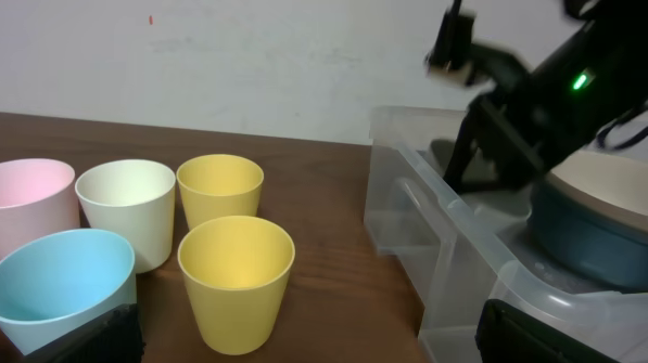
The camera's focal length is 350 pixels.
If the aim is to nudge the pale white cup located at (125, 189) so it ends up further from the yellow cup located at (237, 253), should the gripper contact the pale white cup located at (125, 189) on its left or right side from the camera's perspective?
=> right
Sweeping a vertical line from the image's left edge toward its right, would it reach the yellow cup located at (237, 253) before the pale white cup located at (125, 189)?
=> no
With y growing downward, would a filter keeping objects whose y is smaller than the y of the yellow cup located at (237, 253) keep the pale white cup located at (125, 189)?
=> yes
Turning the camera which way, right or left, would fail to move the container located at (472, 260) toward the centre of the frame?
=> left
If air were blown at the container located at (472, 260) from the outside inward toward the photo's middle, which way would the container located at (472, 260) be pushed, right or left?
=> left
